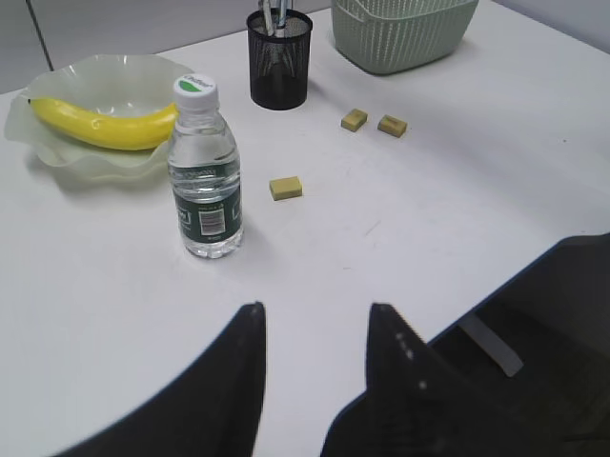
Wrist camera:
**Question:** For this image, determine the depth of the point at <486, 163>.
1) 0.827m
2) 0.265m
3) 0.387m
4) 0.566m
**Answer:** 4)

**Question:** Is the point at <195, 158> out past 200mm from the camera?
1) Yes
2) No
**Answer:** 1)

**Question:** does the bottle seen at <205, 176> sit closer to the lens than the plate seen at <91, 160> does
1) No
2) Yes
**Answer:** 2)

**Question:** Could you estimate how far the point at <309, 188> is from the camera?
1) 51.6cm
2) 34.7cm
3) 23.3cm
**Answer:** 1)

